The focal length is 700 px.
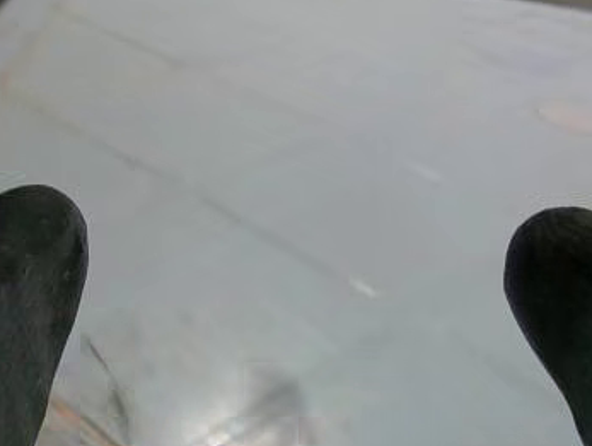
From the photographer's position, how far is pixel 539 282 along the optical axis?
0.323 feet

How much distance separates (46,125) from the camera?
319mm

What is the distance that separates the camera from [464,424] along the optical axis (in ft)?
0.70

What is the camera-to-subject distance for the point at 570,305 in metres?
0.09

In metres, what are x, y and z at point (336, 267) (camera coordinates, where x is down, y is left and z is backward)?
(0.016, -0.015, -0.268)

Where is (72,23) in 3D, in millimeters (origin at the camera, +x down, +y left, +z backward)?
(-133, 149, -448)

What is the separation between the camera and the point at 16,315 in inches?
2.96

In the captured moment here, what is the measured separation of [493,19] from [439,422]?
0.57 meters

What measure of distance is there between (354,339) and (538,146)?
237 mm

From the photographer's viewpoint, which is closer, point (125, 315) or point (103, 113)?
point (125, 315)

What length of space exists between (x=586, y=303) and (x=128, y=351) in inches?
5.89

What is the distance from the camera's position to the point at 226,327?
227mm

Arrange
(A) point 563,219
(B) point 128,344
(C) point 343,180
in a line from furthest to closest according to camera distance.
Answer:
(C) point 343,180
(B) point 128,344
(A) point 563,219

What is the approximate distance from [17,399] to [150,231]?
189 mm

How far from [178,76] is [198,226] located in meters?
0.16

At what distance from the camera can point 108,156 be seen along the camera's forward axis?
306 mm

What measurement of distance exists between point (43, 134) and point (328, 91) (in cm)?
18.6

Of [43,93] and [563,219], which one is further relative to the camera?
[43,93]

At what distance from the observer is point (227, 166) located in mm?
321

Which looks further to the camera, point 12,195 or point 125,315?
point 125,315

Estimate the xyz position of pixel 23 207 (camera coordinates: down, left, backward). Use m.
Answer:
(-0.002, 0.036, -0.091)

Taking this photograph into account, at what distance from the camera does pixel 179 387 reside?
0.661 feet

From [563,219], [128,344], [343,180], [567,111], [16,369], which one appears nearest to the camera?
[16,369]
